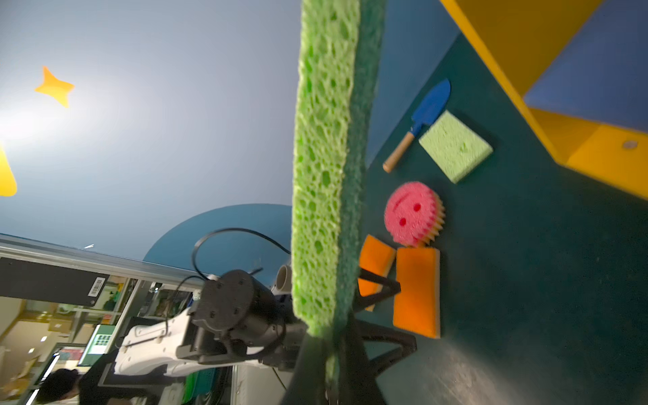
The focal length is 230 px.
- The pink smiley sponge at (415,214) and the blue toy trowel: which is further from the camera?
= blue toy trowel
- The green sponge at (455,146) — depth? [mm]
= 384
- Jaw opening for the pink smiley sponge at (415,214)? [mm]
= 100
